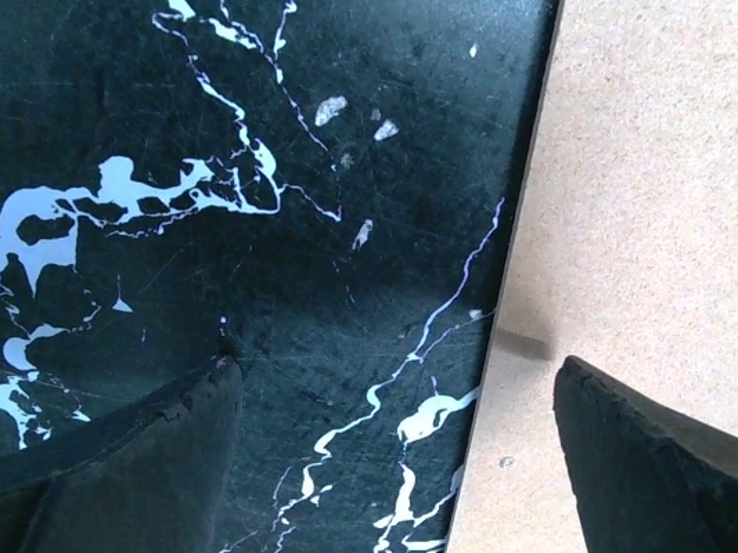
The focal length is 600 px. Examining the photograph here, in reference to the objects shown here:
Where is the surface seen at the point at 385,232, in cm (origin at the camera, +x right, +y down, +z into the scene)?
(0.4, -1.0, 13.3)

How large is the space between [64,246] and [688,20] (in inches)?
5.16

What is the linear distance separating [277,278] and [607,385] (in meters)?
0.074

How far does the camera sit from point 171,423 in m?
0.106

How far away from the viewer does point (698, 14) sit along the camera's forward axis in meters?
0.108

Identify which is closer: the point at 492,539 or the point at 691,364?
the point at 691,364

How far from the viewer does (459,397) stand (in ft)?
0.538

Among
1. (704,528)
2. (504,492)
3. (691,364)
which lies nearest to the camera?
(704,528)

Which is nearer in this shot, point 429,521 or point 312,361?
point 312,361

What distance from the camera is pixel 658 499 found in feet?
0.281

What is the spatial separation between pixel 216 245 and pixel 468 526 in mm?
130

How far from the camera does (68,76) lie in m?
0.109

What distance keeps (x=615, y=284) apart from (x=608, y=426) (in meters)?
0.047

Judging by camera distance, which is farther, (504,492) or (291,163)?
(504,492)

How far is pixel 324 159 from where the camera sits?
122 mm

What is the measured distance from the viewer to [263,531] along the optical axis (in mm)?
191

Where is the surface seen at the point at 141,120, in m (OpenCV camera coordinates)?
(-0.042, -0.029, 0.114)

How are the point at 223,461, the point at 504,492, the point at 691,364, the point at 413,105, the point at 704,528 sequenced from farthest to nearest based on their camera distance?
the point at 504,492 > the point at 691,364 > the point at 223,461 > the point at 413,105 > the point at 704,528

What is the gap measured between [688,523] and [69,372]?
0.135 meters

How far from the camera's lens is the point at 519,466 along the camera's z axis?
181mm

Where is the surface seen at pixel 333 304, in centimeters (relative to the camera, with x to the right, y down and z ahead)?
(-0.8, 0.7, 14.2)

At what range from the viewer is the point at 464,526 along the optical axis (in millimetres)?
197
